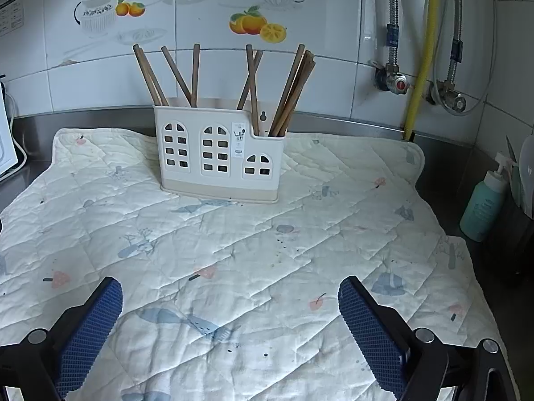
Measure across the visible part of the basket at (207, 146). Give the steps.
Real size ≈ 18.8 cm
Edges: (157, 143), (282, 154)
Size in pixels = √((282 - 157)² + (154 - 143)²) = 125 px
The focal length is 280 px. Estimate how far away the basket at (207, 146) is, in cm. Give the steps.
Distance from the camera = focal length × real size / size in pixels = 280 × 18.8 / 125 = 42.1 cm
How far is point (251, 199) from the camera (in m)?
0.424
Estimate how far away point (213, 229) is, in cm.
36.4
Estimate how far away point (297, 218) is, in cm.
38.8
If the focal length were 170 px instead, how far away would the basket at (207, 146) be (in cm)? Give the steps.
Distance from the camera = focal length × real size / size in pixels = 170 × 18.8 / 125 = 25.6 cm
